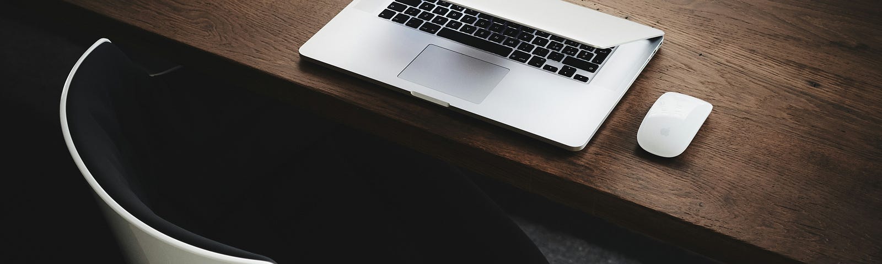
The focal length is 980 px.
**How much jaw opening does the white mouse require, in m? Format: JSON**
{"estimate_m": 0.066}

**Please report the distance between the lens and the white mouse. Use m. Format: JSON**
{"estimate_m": 1.184}

